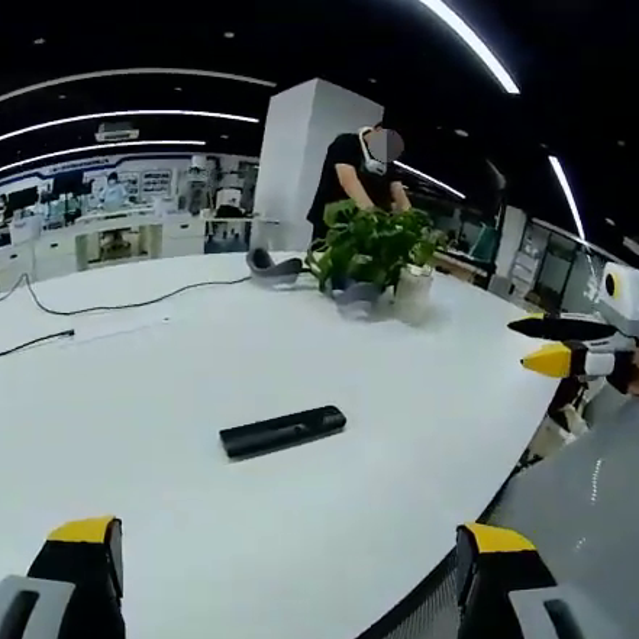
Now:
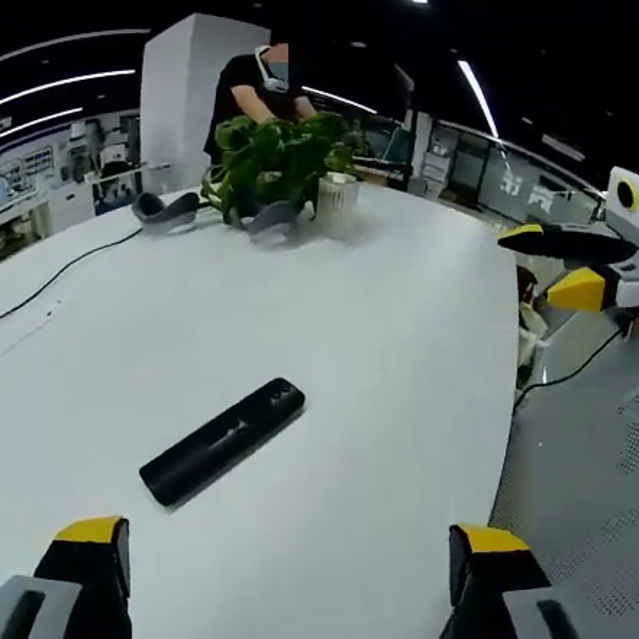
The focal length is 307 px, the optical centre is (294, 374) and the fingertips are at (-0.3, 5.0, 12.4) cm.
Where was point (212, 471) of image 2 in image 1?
[272, 445]
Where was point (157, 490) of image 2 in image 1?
[227, 446]
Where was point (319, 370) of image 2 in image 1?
[364, 408]
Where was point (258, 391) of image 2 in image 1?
[315, 410]
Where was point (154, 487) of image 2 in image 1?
[226, 444]
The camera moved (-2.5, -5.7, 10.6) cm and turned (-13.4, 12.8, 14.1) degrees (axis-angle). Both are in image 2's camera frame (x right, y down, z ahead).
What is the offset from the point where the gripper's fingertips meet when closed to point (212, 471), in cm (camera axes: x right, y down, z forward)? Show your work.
In image 1: (272, 445)
Lens distortion: small
Without the rotation = (272, 445) rotated by (13.4, -12.8, -14.1) degrees = (212, 385)
Shift in y = 385 - 471 = -86 px
Pixels from centre = 385 - 374 = 11 px
Depth = (focal length × move down - pixels from centre × move ahead) / shift = (307 × (-5.7) - 11 × 10.6) / (-86) = (-1749.9 - 116.6) / (-86) = -1866.5 / (-86) = 21.7 cm
Right of the camera ≈ -6.1 cm
Down from the camera ≈ 7.3 cm
From the fingertips = (right, down, depth) - fingertips = (-6.1, 7.3, 21.7) - (-0.3, 5.0, 12.4) = (-5.8, 2.3, 9.3) cm
Is that point where the fingertips would close? no
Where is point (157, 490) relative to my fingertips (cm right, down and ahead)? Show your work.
In image 1: (227, 446)
Lens distortion: too large to triangulate
Depth by eye ≈ 19.2 cm
Right of the camera ≈ -9.8 cm
Down from the camera ≈ 8.3 cm
From the fingertips = (right, down, depth) - fingertips = (-9.8, 8.3, 19.2) - (-0.3, 5.0, 12.4) = (-9.5, 3.3, 6.8) cm
Is that point where the fingertips would close? no
